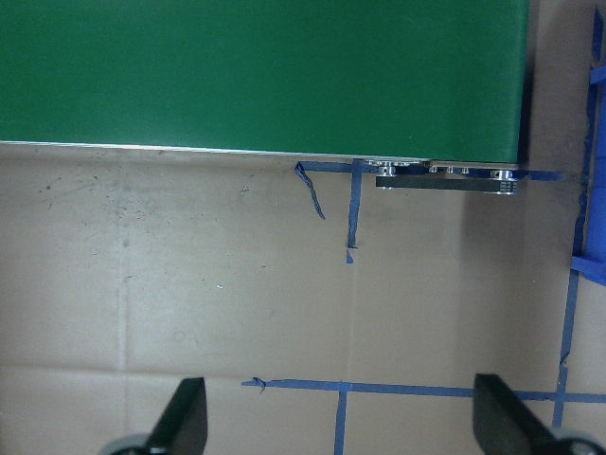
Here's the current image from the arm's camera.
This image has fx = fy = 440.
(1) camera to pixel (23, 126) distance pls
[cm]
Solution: The camera depth at pixel (23, 126) is 39.7 centimeters.
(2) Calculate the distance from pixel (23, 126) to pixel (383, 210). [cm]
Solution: Measured point to point, pixel (23, 126) and pixel (383, 210) are 35.3 centimeters apart.
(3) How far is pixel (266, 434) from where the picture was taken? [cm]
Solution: In camera coordinates, pixel (266, 434) has a depth of 49.6 centimeters.
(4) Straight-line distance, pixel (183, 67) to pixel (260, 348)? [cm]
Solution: The real-world distance between pixel (183, 67) and pixel (260, 348) is approximately 29.7 centimeters.
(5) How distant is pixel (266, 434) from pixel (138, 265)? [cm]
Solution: Straight-line distance, pixel (138, 265) to pixel (266, 434): 23.6 centimeters.
